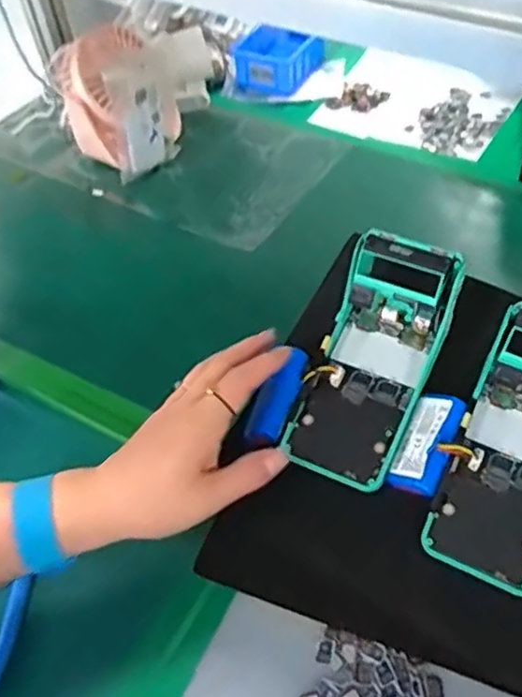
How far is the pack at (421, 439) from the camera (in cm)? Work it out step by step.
Edges: (448, 395), (408, 492)
Actual span ~ 6.8 cm
Apparent span = sqrt((448 - 408)**2 + (492 - 395)**2) = 105 px
Focal length ~ 640 px
Distance = focal length * actual span / apparent span = 640 * 6.8 / 105 = 41.4 cm
